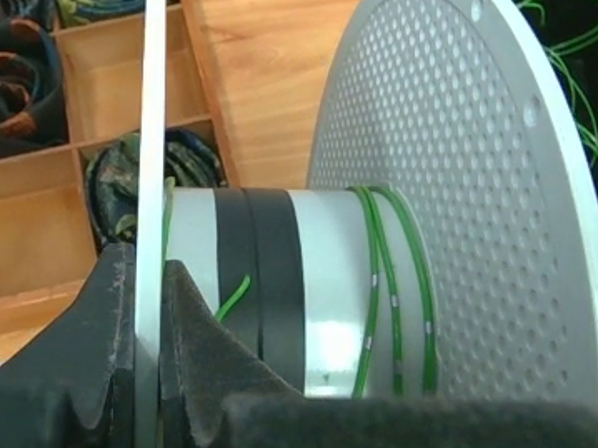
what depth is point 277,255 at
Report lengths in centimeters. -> roughly 16.2 centimeters
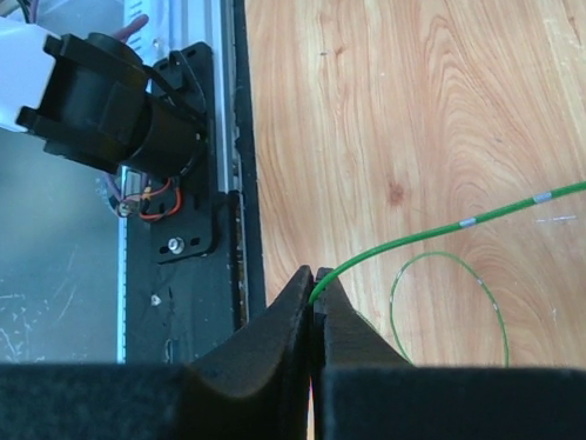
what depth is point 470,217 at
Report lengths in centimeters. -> roughly 31.7 centimeters
